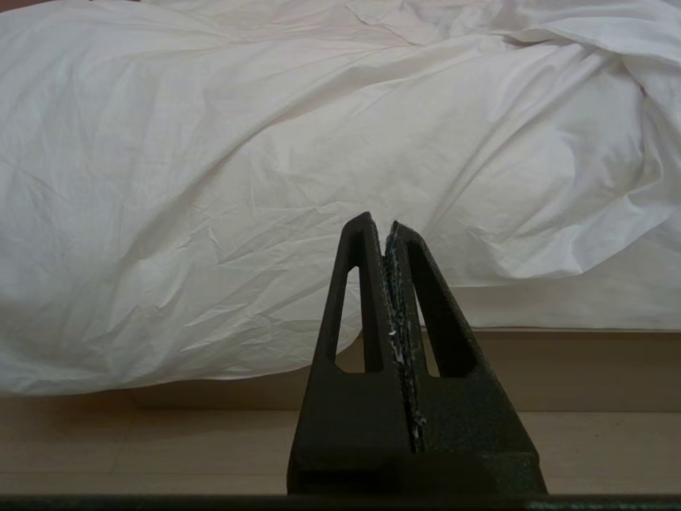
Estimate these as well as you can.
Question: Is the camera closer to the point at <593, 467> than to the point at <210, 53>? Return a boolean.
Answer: false

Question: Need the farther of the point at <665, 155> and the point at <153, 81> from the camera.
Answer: point at <153, 81>

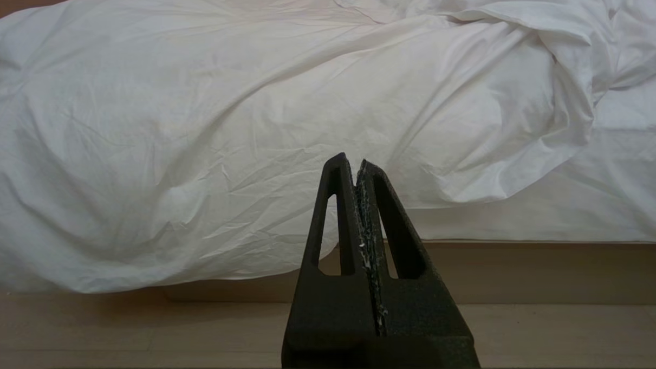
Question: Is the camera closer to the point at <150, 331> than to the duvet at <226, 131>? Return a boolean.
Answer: false

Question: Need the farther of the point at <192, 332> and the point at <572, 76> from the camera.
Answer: point at <192, 332>

